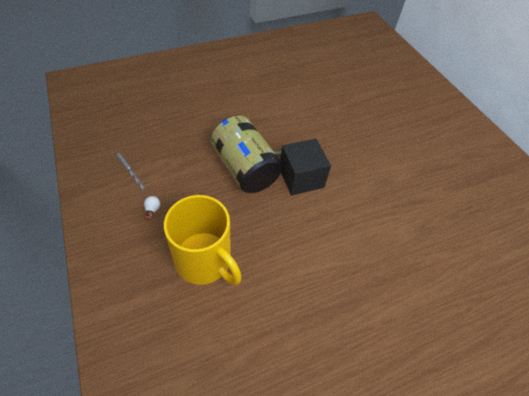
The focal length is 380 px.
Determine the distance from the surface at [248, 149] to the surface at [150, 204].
165 millimetres.

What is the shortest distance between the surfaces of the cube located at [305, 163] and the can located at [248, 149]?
7 millimetres.

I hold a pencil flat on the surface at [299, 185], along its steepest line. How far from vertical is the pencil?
0 degrees.

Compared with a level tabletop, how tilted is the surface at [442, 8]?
90 degrees.

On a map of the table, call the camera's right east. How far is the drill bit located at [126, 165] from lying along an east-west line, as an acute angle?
50 degrees.

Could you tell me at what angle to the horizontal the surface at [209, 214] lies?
90 degrees.

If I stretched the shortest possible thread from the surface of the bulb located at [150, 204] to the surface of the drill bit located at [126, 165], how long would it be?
28 millimetres.

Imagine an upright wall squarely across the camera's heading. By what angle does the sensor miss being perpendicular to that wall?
34 degrees.

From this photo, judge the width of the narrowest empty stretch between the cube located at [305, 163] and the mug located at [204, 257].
130 millimetres.

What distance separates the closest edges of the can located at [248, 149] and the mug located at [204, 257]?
72 millimetres.

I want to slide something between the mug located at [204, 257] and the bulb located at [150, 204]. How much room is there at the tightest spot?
55 millimetres.

